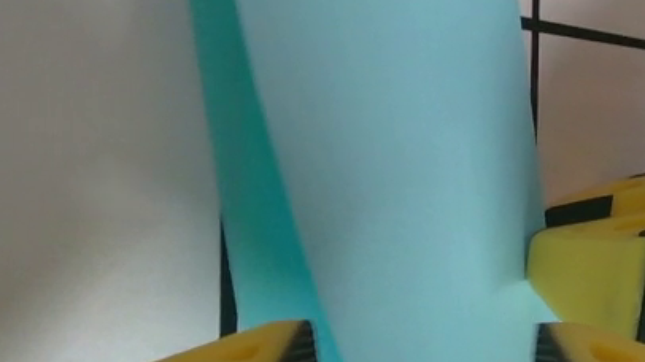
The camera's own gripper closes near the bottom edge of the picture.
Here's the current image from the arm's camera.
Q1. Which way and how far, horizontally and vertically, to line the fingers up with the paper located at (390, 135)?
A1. left: 8 millimeters, then up: 3 millimeters

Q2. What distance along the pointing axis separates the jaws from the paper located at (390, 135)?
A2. 64 millimeters

